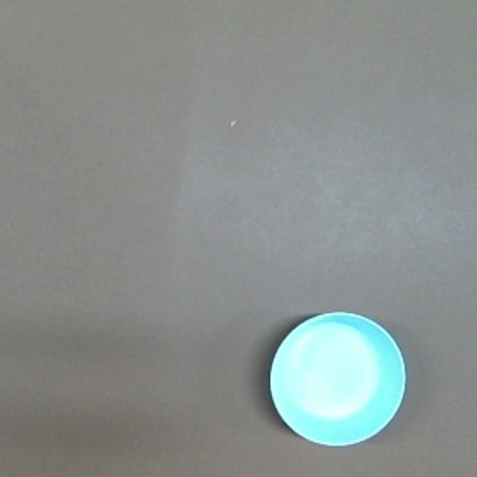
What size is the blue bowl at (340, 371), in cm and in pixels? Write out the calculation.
Real span ~ 12.1 cm
Edges: (271, 378), (405, 378)
Span in the image = 405 - 271 = 134 px
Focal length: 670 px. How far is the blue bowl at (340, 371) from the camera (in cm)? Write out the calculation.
Depth = focal length * real span / span in the image = 670 * 12.1 / 134 = 60.5 cm
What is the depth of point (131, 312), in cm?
62.7
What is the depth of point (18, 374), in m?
0.635
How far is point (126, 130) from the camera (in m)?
0.609
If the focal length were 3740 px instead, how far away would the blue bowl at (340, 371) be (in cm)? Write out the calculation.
Depth = focal length * real span / span in the image = 3740 * 12.1 / 134 = 337.7 cm
